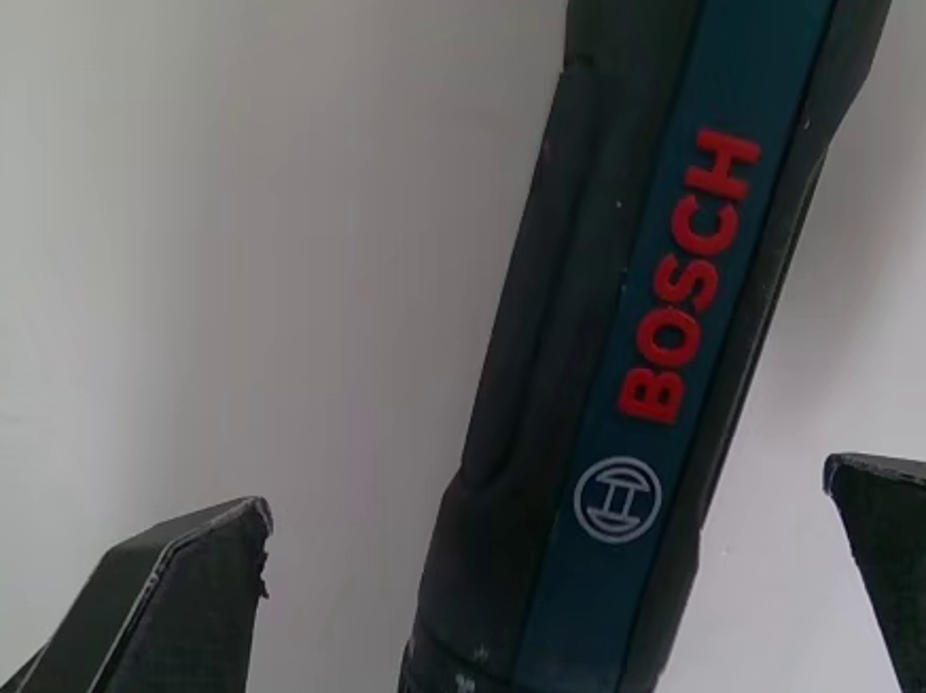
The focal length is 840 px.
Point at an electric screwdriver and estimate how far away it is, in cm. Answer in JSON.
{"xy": [710, 79], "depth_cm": 8.5}
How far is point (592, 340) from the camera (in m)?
0.092
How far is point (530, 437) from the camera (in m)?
0.097
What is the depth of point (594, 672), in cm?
10.3
